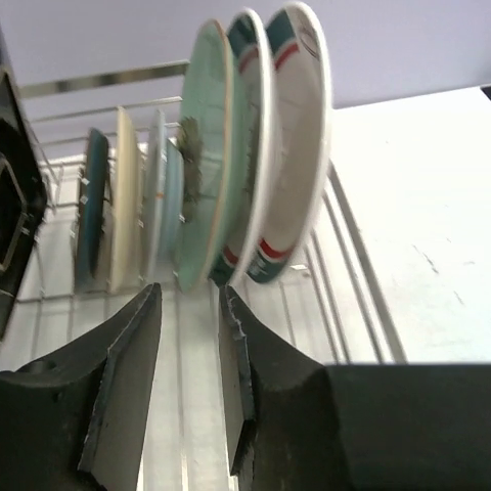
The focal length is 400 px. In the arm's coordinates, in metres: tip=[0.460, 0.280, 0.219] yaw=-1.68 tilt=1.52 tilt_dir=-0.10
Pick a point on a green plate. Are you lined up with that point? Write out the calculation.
Green plate: at (220, 123)
Going straight down, the gripper lands at: (234, 422)
Error right in the image ≈ 0.011 m (measured parallel to the ground, though from here the point appears left of the landing spot)
Error up in the image ≈ 0.125 m
Image right, in the arm's axes = (cos(yaw), sin(yaw)) = (cos(-1.68), sin(-1.68)) = (-0.109, -0.994)
Image up, in the arm's axes = (-sin(yaw), cos(yaw)) = (0.994, -0.109)
Move = error right × image right + error up × image up = 0.011 × (-0.109, -0.994) + 0.125 × (0.994, -0.109) = (0.123, -0.025) m
Target = tip + move = (0.460, 0.280) + (0.123, -0.025) = (0.583, 0.255) m
Length of the move = √(0.123² + (-0.025)²) = 0.126 m
Lined up (within 0.02 m)? 0.126 ≥ 0.02, so no
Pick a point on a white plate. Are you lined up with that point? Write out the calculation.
White plate: at (295, 33)
Going straight down, the gripper lands at: (234, 422)
Error right in the image ≈ 0.064 m
Error up in the image ≈ 0.196 m
Image right, in the arm's axes = (cos(yaw), sin(yaw)) = (cos(-1.68), sin(-1.68)) = (-0.109, -0.994)
Image up, in the arm's axes = (-sin(yaw), cos(yaw)) = (0.994, -0.109)
Move = error right × image right + error up × image up = 0.064 × (-0.109, -0.994) + 0.196 × (0.994, -0.109) = (0.188, -0.085) m
Target = tip + move = (0.460, 0.280) + (0.188, -0.085) = (0.648, 0.195) m
Length of the move = √(0.188² + (-0.085)²) = 0.206 m
Lined up (within 0.02 m)? 0.206 ≥ 0.02, so no
